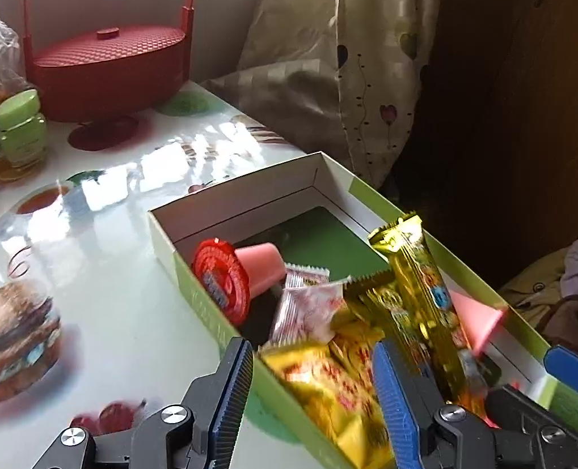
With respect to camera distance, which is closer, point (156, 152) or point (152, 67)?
point (156, 152)

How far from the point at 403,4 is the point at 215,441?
67.7 cm

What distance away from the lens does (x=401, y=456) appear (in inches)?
2.78

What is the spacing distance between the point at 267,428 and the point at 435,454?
0.114m

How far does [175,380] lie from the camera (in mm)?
165

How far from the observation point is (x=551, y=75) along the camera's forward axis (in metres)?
0.569

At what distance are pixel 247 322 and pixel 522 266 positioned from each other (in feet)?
2.980

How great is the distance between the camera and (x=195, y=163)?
304 mm

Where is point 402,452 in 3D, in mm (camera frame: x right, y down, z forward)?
(28, 54, 71)

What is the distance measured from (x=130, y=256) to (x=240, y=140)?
0.174 metres

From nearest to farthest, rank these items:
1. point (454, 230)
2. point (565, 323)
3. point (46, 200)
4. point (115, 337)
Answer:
point (115, 337)
point (46, 200)
point (565, 323)
point (454, 230)

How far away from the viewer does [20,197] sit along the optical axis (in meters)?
0.241

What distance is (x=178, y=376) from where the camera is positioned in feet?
0.548

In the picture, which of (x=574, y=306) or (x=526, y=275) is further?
(x=526, y=275)

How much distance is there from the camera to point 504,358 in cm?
19.9

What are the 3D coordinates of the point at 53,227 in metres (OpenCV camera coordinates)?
(-0.181, -0.009, 0.225)

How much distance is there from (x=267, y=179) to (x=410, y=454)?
21.5 centimetres

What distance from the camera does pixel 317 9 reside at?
0.607 meters

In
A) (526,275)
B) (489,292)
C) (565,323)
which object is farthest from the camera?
(526,275)

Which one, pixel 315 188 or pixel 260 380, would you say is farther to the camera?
pixel 315 188

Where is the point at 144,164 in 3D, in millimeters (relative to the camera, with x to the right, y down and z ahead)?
(-130, -65, 293)

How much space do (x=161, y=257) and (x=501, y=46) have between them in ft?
2.750

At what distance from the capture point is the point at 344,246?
0.824 ft
